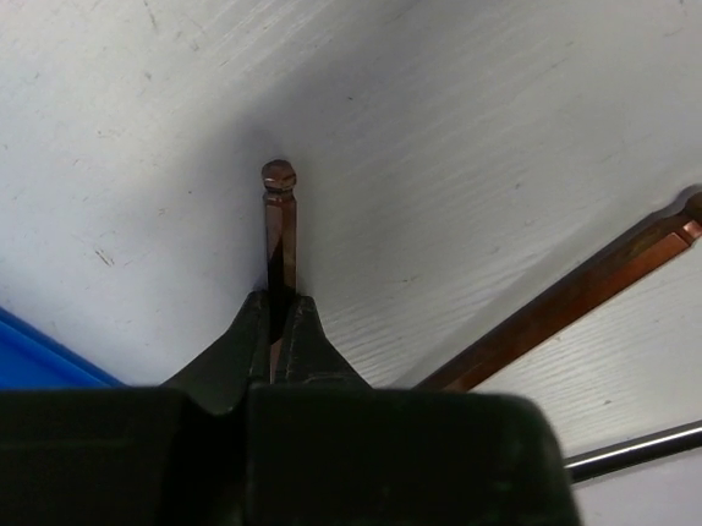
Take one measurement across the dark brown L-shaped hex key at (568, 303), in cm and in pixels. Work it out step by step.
Actual span ≈ 1.2 cm
Endpoints: (556, 284), (578, 318)
Span in pixels = √((578 - 556)² + (318 - 284)²) = 40 px
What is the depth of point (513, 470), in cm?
3.1
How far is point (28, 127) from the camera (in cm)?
11.3
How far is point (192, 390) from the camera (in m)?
0.076
